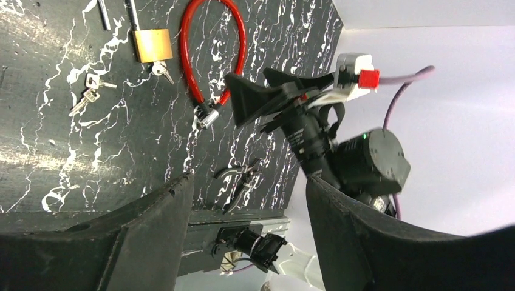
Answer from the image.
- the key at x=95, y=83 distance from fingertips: 12.4 in
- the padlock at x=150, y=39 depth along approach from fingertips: 11.4 in
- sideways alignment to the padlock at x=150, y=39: 5.9 in to the left
